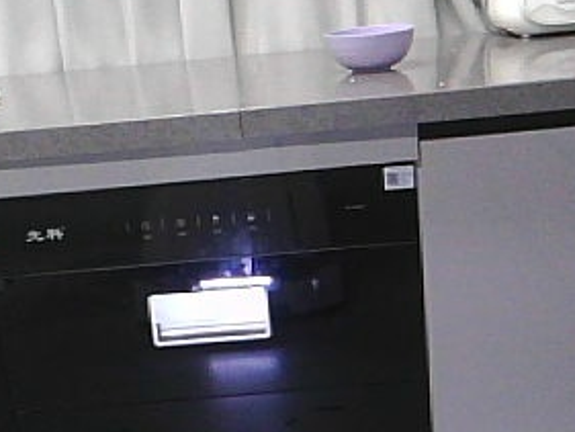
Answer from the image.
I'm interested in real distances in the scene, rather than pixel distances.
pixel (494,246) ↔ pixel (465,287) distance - 0.07 meters.
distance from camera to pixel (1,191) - 1.37 meters.
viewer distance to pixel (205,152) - 1.34 meters.
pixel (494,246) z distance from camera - 1.37 meters.
